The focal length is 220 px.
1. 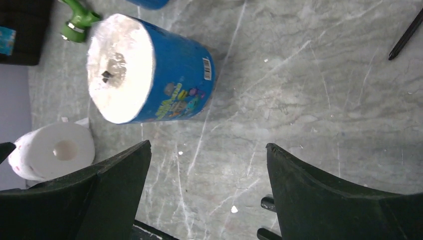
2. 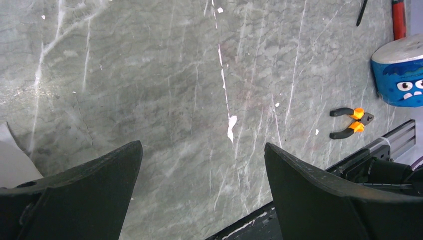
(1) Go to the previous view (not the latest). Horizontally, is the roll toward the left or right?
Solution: left
